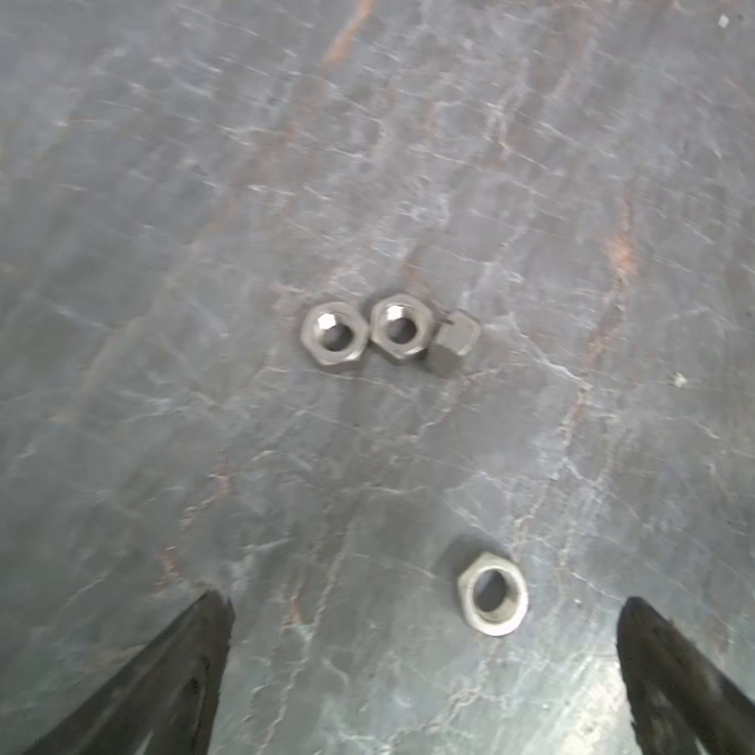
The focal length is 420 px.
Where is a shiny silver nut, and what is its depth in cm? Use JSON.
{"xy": [331, 331], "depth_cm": 16.8}
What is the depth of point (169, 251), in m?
0.171
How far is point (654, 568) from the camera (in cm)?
16.1
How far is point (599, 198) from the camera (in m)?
0.197
